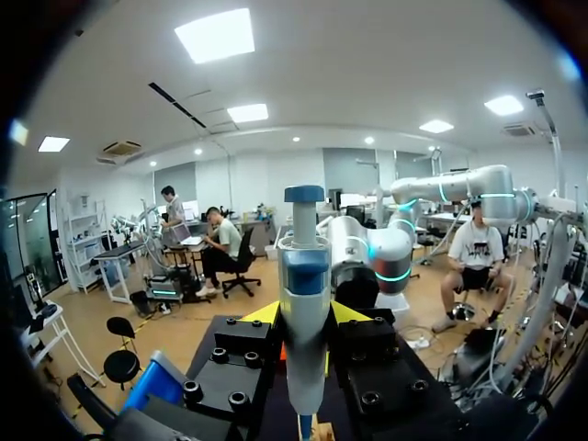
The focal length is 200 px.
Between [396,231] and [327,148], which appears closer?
[396,231]

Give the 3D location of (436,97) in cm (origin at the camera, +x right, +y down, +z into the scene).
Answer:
(197.2, -194.2, 186.0)

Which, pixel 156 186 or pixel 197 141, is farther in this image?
pixel 156 186

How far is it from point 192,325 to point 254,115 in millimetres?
3084

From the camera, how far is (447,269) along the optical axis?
8.356ft

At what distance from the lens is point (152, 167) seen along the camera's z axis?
4.14 m

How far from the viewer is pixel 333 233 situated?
18.14 inches

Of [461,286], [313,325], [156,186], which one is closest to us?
[313,325]

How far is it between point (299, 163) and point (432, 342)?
5.06m

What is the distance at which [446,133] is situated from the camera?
3337mm

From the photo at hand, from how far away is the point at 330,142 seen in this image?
4.72 m

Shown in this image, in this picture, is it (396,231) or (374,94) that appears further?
(374,94)

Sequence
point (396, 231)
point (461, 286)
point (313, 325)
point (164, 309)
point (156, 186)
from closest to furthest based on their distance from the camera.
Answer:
point (313, 325) < point (396, 231) < point (461, 286) < point (164, 309) < point (156, 186)

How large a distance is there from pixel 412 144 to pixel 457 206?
271.3cm

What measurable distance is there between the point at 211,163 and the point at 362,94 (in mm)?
4400

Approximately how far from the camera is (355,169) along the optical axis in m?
5.46

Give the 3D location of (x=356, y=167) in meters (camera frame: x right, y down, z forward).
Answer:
(1.575, -1.834, 5.448)

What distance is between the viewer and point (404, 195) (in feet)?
2.21

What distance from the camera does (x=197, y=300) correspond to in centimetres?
216.8

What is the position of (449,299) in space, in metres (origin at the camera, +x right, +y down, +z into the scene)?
(1.324, 0.629, 1.311)

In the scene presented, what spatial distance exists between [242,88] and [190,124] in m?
1.32

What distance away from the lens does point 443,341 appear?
1.15 metres

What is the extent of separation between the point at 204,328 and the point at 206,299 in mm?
604
